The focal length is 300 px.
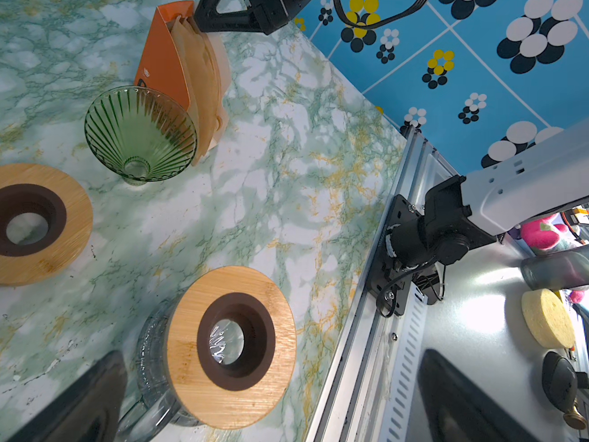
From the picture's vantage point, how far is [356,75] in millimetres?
667

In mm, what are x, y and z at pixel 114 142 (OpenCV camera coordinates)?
(-178, -73, 277)

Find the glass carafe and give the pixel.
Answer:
(153, 362)

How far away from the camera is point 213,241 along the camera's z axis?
0.348 metres

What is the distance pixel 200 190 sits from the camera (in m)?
0.360

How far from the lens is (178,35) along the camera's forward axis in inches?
10.82

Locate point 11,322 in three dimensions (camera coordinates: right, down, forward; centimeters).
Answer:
(-22.8, 7.6, 23.2)

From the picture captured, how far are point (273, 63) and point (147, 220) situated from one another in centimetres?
35.0

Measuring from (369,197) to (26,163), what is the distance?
0.463m

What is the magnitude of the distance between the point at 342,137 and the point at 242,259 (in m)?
0.303

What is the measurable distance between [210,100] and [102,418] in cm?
30.1

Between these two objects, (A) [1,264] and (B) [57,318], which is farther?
(B) [57,318]

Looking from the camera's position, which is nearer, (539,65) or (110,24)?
(110,24)

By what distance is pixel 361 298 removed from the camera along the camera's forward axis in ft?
1.456

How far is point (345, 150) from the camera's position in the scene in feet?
1.757

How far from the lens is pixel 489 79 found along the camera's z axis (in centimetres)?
57.8

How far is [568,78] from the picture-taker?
53.2cm

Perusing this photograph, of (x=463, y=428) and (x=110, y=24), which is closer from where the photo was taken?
(x=463, y=428)
